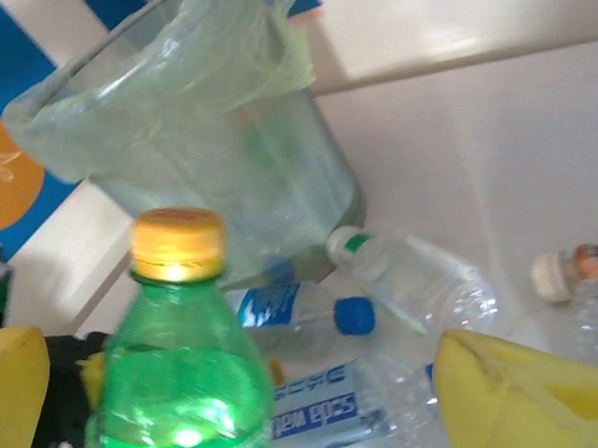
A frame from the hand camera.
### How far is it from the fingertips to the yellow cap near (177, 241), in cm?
5.5 centimeters

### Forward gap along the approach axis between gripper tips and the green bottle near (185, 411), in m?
0.024 meters

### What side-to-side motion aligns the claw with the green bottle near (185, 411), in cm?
left by 1.5 centimeters

